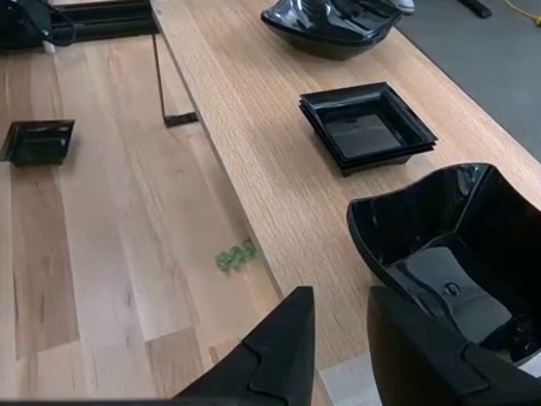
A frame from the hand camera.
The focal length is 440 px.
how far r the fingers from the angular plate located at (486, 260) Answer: 0.131 m
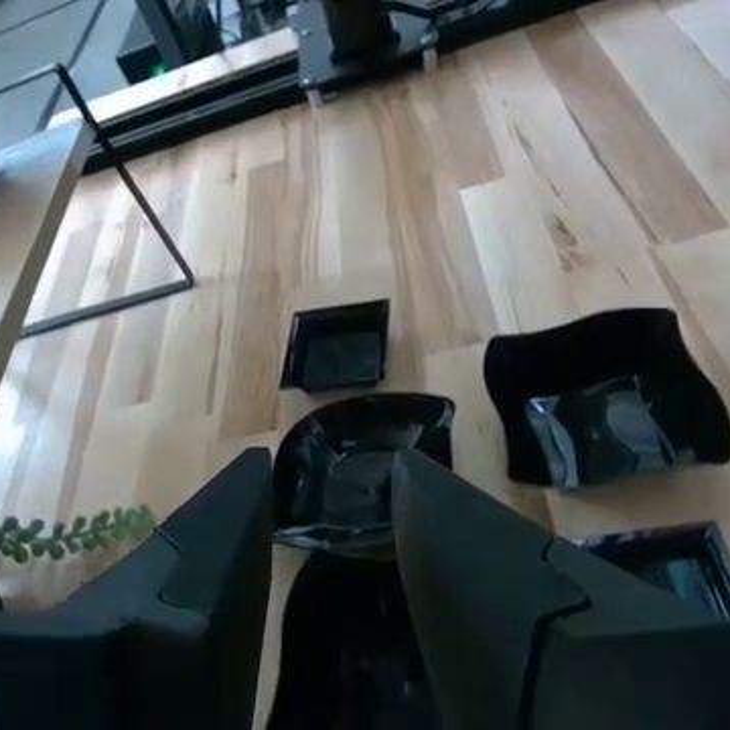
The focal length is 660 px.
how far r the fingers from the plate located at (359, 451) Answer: 0.240 m
